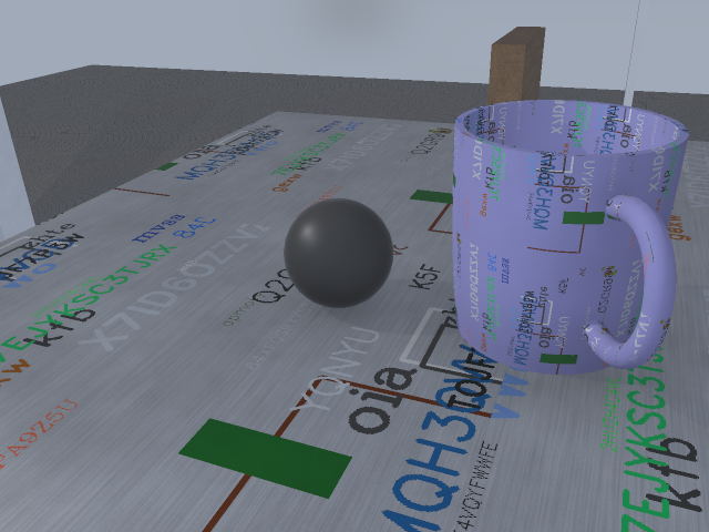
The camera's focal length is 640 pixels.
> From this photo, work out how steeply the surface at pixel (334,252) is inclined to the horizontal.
approx. 63°
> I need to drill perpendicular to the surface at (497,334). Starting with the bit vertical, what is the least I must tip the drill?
approx. 85°
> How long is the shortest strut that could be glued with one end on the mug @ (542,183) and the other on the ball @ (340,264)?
approx. 3.1 cm
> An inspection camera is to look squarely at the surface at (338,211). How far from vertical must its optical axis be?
approx. 17°
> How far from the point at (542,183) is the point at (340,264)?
approx. 10.4 cm
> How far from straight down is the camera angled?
approx. 63°
